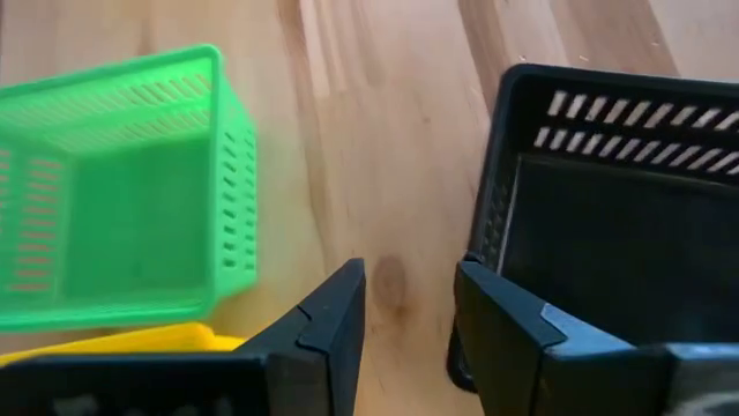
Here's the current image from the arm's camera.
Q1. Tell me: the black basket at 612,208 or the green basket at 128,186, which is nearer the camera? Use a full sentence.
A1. Looking at the black basket at 612,208 and the green basket at 128,186, the camera sits closer to the black basket.

